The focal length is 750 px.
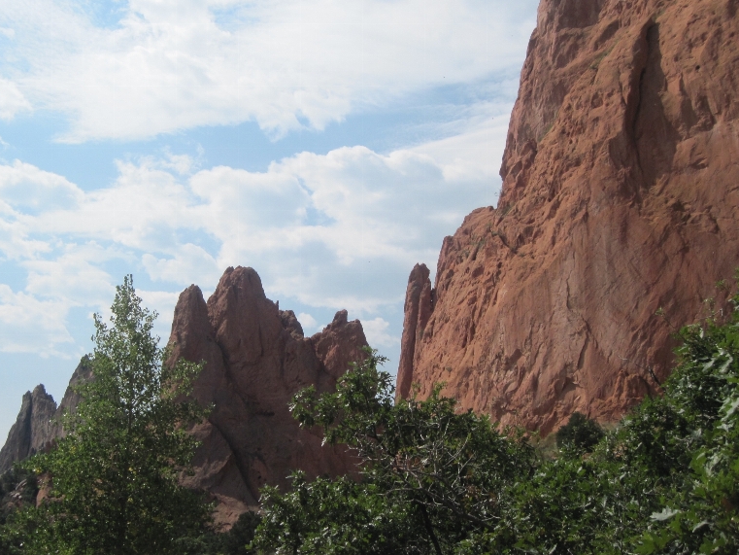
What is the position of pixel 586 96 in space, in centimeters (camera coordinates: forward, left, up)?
(4072, -1165, 974)

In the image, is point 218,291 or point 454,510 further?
point 218,291

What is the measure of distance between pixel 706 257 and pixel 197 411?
2620cm

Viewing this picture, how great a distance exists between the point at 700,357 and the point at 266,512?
5.16m

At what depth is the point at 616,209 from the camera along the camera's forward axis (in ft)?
122

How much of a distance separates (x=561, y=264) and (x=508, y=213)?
6879 mm

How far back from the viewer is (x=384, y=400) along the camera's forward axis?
33.3 feet

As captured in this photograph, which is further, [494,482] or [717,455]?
[494,482]

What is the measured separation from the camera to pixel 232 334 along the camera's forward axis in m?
58.5

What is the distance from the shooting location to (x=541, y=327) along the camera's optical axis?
3903 cm

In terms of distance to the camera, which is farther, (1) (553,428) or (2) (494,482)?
(1) (553,428)

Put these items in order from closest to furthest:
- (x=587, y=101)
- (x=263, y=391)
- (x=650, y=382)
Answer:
(x=650, y=382), (x=587, y=101), (x=263, y=391)

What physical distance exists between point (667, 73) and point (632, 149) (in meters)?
4.06

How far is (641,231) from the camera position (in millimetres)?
36216

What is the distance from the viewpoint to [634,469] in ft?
26.1

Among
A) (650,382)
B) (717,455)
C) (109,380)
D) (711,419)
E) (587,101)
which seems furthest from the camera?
(587,101)

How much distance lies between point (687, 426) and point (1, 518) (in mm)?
38719

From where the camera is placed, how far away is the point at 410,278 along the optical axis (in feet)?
198

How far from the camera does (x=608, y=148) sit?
38260 millimetres

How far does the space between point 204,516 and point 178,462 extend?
4.45ft

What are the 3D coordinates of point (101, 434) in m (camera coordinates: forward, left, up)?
(14.29, 5.15, -3.02)

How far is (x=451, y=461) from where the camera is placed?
29.4ft

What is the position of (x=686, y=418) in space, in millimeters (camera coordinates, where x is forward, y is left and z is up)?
(7321, -2990, -1328)
